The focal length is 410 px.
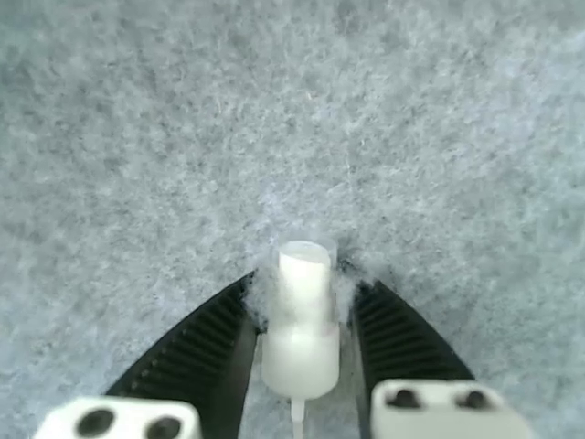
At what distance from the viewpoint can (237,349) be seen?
0.098 metres

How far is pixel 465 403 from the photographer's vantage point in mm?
71

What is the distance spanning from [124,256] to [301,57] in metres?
0.080

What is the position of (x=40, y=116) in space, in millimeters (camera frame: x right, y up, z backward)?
(-70, 29, -115)

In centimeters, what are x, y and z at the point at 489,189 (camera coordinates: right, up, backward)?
(5.4, 0.8, -11.4)

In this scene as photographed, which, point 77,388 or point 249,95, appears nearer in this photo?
point 249,95

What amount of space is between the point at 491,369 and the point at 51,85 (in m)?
0.158

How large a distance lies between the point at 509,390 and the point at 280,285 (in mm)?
90

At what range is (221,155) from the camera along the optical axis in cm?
11.5

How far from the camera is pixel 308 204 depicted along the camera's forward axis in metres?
0.119

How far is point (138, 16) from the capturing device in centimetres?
10.4

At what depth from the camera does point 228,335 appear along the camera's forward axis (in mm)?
101

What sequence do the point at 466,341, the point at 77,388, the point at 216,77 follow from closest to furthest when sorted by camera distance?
the point at 216,77 → the point at 466,341 → the point at 77,388

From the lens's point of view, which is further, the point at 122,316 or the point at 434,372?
the point at 122,316

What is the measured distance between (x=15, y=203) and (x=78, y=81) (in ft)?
0.146

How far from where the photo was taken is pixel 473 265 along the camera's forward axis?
123mm

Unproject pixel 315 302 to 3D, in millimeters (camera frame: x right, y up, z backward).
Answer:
(6, -22, -111)

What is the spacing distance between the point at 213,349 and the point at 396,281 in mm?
60

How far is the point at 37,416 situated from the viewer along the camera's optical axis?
16.1 cm

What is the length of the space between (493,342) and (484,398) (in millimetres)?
69

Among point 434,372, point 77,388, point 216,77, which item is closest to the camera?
point 434,372

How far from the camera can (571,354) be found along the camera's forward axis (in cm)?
13.2

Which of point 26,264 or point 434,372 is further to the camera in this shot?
point 26,264
